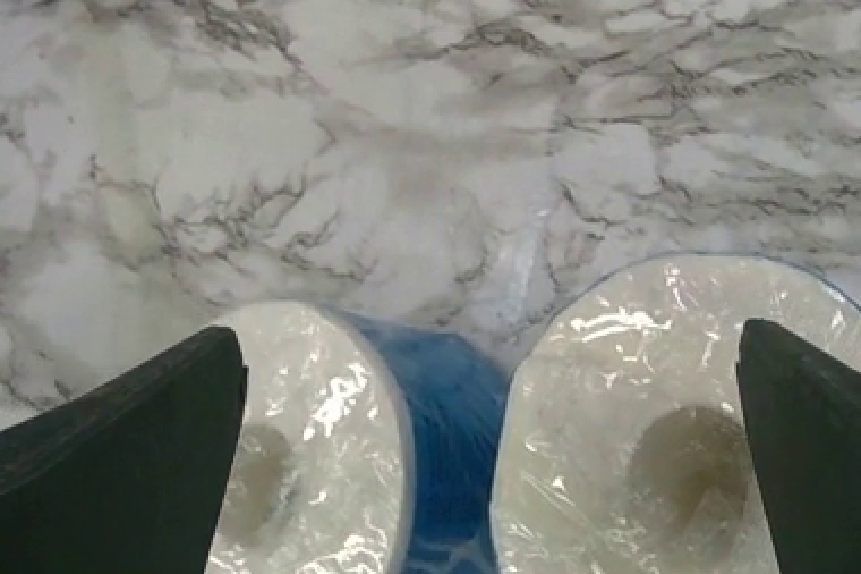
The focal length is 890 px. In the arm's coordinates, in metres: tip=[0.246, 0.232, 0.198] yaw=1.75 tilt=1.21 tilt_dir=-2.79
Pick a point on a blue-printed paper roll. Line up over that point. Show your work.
Blue-printed paper roll: pixel (352, 554)
Spot straight below the gripper: (635, 396)
Error right in the picture ≈ -0.082 m
Error up in the picture ≈ -0.038 m
Picture right, in the arm's axes = (cos(yaw), sin(yaw)) = (cos(1.75), sin(1.75)) = (-0.178, 0.984)
Picture up, in the arm's axes = (-sin(yaw), cos(yaw)) = (-0.984, -0.178)
Move = error right * picture right + error up * picture up = -0.082 * (-0.178, 0.984) + (-0.038) * (-0.984, -0.178) = (0.052, -0.074) m
Goal = tip + move = (0.246, 0.232) + (0.052, -0.074) = (0.298, 0.158) m
Distance to move = sqrt(0.052^2 + (-0.074)^2) = 0.090 m
Already lined up (within 0.02 m)? 0.090 >= 0.02, so no
